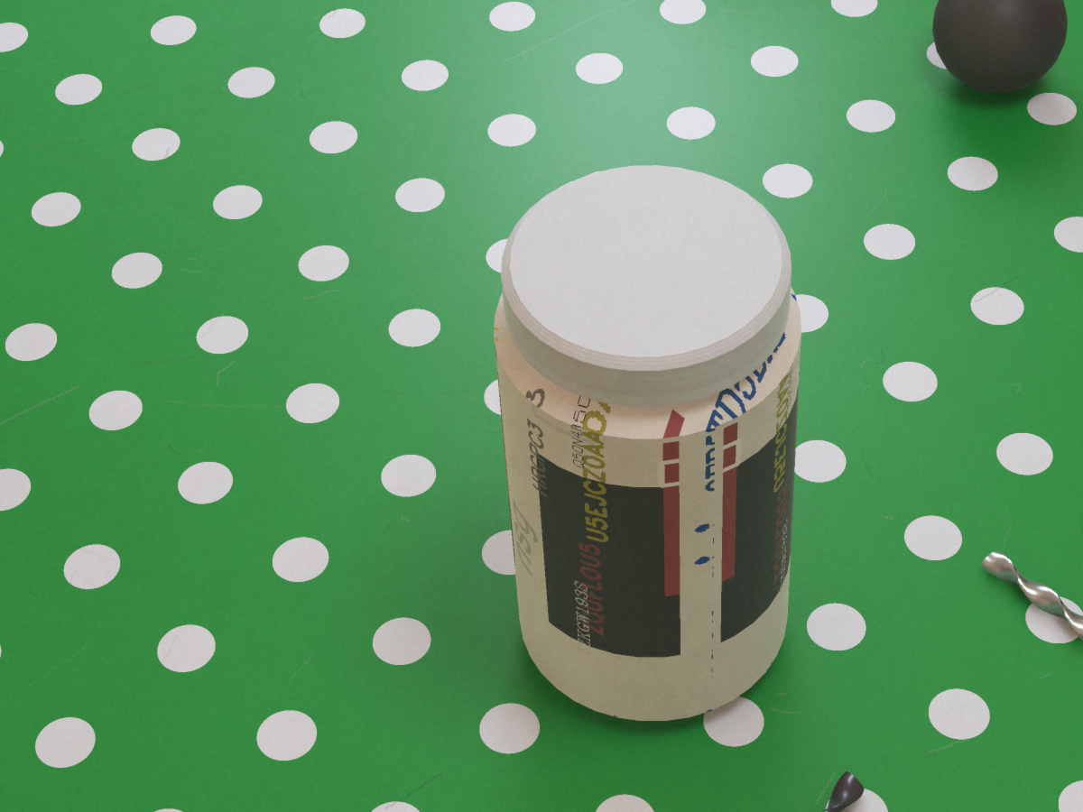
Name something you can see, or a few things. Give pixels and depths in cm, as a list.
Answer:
- jar (650, 438): 49.5 cm

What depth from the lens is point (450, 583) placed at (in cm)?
61.1

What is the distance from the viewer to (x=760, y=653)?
22.50 inches

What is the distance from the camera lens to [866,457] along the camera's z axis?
632 mm

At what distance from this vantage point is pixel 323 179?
2.345 ft

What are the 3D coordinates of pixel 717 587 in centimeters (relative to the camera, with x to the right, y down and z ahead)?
(4.0, 4.1, 53.8)

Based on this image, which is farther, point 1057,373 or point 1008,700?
point 1057,373

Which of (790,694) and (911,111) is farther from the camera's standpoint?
(911,111)

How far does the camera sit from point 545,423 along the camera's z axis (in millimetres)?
505

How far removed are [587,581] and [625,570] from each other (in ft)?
0.039

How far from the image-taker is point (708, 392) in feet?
1.615

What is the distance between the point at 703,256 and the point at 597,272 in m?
0.023

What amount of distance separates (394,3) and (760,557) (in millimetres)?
297

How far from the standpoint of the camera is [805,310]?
0.669 meters

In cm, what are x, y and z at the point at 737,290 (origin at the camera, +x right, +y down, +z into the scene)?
(4.1, -2.4, 49.5)

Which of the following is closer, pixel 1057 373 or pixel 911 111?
pixel 1057 373

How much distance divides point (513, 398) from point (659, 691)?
0.093 m

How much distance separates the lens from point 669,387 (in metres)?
0.488
